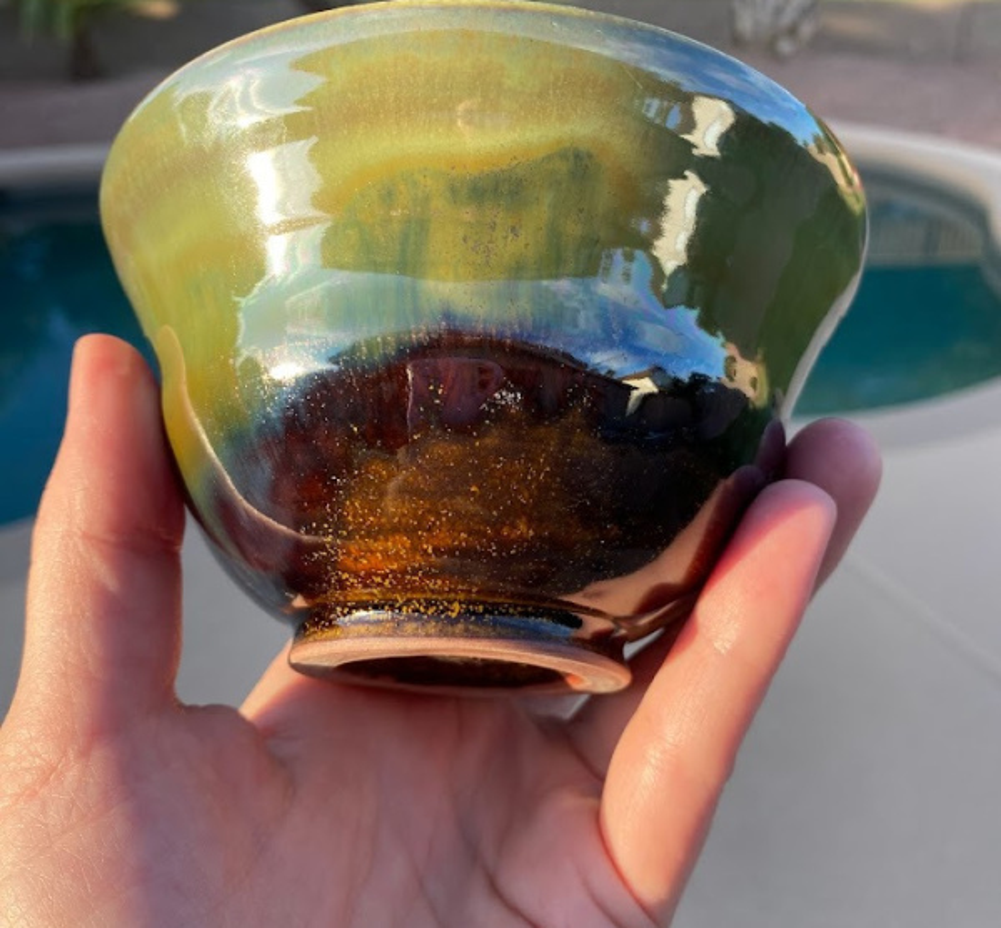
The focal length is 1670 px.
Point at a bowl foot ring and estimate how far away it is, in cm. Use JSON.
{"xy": [459, 650], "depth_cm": 25.7}
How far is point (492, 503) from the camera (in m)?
0.249
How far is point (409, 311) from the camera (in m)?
0.243
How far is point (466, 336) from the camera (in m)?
0.242
